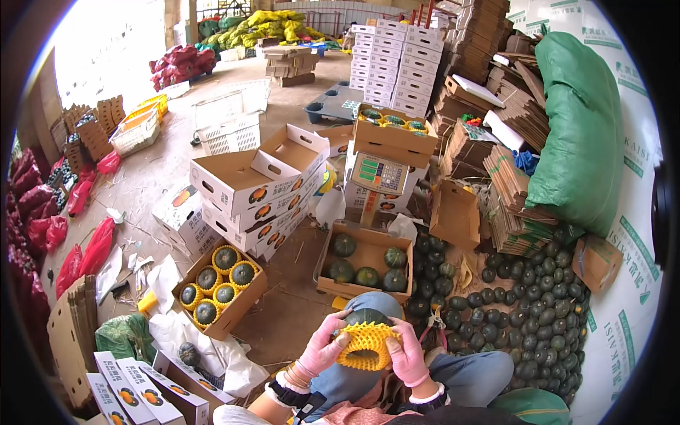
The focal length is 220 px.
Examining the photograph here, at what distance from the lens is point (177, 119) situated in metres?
1.774

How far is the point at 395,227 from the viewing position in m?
0.984

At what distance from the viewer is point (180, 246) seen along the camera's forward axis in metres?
0.801

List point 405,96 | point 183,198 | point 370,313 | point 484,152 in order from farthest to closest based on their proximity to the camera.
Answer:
point 405,96 > point 484,152 > point 183,198 > point 370,313

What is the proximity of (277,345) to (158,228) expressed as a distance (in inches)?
34.22

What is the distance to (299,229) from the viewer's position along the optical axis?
1.064 metres

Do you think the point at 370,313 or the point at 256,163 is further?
the point at 256,163

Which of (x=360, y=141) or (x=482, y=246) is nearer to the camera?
(x=360, y=141)

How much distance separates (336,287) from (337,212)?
464mm

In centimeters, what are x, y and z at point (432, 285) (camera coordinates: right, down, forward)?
(43.2, 31.3, 86.1)

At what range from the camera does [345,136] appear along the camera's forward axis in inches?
62.28

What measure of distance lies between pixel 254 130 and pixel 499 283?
1.750 m

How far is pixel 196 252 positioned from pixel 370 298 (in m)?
0.822

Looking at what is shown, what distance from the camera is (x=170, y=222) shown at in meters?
0.696

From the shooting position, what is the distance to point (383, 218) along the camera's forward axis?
112.0cm

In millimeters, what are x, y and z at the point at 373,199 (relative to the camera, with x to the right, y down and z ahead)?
(173, -71, 972)

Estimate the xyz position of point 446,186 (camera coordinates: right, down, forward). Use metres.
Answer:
(0.615, -0.158, 1.084)

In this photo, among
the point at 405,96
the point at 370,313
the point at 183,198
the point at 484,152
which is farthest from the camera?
the point at 405,96

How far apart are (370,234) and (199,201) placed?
74.3cm

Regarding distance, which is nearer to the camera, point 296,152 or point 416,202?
point 296,152

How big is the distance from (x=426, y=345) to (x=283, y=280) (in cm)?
66.3

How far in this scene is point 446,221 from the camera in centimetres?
95.9

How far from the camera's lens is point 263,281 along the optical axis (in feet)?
2.557
